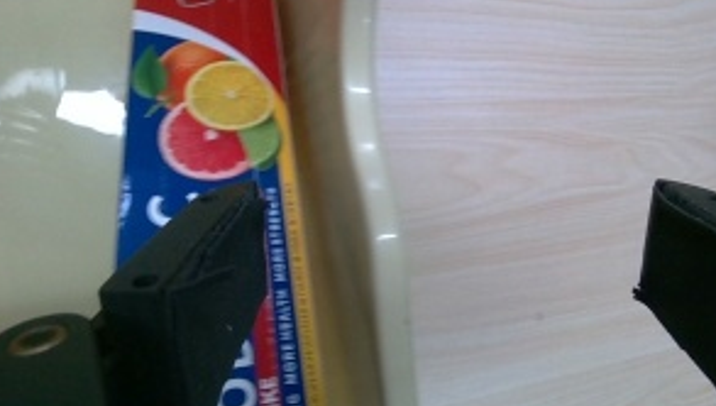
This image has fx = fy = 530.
Does this frame include the box? Return a boolean.

True

Which is farther from the spot the photo was taken from, point 128,297 or point 23,201?

Comparing point 128,297 with point 23,201, the object at greater depth is point 23,201.

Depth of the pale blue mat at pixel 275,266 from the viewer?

This photo doesn't show any pale blue mat.

Point 367,167 from point 301,52, distance?

Going straight from point 367,167 to point 301,52 covers 0.067 meters.

